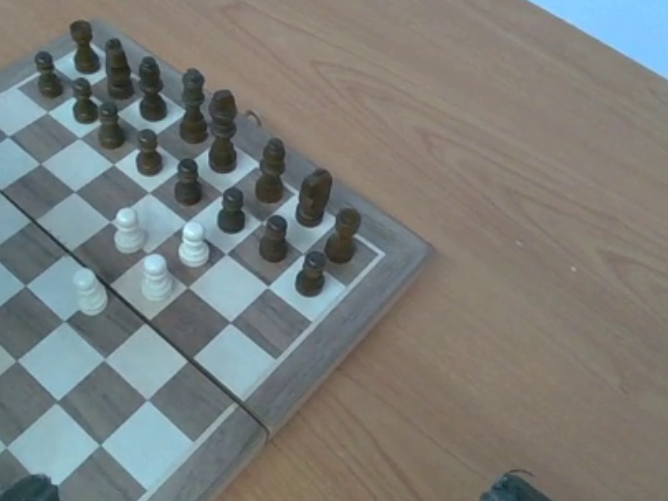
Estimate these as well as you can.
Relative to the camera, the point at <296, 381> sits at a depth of 32 cm.
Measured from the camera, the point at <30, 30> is 46 cm away.
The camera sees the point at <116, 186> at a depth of 37 cm.
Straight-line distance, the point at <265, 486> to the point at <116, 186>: 19 cm.
